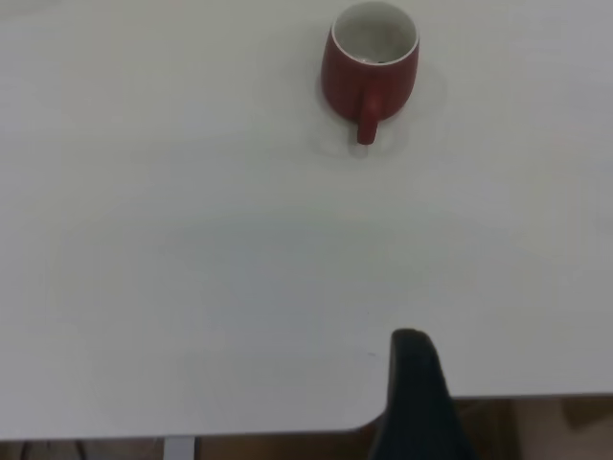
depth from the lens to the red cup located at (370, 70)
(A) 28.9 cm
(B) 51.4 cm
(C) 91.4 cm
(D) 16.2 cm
B
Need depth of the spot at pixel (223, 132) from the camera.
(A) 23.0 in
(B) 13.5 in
A
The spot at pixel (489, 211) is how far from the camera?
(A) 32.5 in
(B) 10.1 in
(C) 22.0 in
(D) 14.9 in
C
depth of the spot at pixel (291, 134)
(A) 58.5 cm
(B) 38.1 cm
A
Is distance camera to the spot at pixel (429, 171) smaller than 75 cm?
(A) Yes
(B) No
A
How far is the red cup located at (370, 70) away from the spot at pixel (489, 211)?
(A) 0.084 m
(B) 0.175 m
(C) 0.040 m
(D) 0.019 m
B
